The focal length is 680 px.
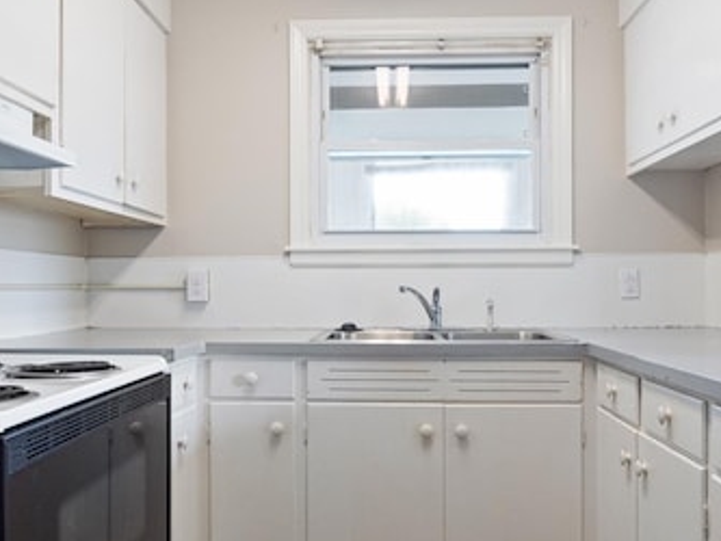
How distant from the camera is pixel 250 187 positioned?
8.78 feet

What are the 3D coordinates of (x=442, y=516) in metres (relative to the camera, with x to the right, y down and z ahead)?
(0.25, 0.74, 2.00)

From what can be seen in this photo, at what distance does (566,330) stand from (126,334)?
1.58 meters

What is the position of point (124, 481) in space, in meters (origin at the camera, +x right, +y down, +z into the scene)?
(-0.51, 0.46, 1.46)

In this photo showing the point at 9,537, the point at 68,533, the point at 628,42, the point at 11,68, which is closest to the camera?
the point at 9,537

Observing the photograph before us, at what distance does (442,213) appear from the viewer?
272 centimetres

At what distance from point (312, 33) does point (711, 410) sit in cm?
202

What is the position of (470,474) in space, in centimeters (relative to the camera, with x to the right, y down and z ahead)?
(33, 61, 200)

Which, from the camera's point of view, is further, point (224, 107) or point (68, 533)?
point (224, 107)

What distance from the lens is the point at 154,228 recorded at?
2.68 m

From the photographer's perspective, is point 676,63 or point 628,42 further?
point 628,42

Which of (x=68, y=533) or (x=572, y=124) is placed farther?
(x=572, y=124)

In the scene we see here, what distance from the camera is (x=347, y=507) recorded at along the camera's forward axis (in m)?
2.02

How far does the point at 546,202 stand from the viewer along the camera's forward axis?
2.64 meters

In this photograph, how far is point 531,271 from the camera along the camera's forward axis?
2597mm

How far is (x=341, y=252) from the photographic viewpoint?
8.60 ft

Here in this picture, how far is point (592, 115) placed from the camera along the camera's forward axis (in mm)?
2608

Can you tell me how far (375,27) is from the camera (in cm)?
264

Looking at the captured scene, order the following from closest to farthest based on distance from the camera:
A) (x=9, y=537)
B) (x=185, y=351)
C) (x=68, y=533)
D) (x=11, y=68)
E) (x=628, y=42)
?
1. (x=9, y=537)
2. (x=68, y=533)
3. (x=11, y=68)
4. (x=185, y=351)
5. (x=628, y=42)

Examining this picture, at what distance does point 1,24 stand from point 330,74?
4.63 feet

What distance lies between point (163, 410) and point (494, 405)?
37.4 inches

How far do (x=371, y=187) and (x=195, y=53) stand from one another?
86 cm

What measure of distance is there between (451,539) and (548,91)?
170cm
